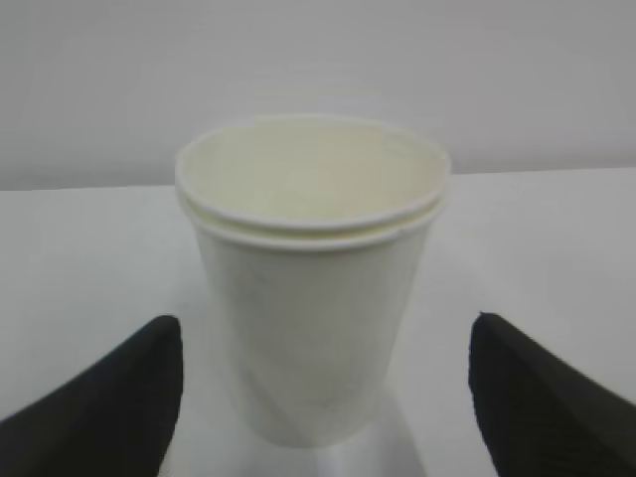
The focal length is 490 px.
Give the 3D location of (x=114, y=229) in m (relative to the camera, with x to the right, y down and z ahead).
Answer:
(-0.111, 0.004, 0.269)

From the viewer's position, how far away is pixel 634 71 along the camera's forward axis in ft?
1.136

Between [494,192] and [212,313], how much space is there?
211 mm

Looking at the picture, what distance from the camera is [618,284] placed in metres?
0.248

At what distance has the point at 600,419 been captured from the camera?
0.238ft

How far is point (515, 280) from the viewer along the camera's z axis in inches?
9.75

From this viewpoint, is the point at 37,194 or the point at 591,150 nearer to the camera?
the point at 37,194

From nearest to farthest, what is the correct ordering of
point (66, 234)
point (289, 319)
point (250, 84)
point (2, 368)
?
point (289, 319) → point (2, 368) → point (66, 234) → point (250, 84)

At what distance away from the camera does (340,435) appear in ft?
0.539

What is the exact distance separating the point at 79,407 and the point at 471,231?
248 mm

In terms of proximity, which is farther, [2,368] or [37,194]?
[37,194]

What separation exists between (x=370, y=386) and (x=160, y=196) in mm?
192

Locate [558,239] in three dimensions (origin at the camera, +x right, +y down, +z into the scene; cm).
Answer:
(13.8, 1.0, 28.3)

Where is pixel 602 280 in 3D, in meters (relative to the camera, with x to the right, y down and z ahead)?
(0.145, 0.030, 0.251)

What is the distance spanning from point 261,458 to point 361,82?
237 millimetres

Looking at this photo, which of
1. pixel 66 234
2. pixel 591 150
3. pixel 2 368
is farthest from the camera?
pixel 591 150

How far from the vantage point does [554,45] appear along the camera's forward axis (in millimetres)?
326

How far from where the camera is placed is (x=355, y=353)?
143mm

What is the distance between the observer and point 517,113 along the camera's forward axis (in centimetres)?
35.1

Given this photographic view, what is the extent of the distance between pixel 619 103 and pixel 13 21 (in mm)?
397

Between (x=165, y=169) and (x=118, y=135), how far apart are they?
0.117 feet

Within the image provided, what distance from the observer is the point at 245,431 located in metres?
0.166

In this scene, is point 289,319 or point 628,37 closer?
point 289,319
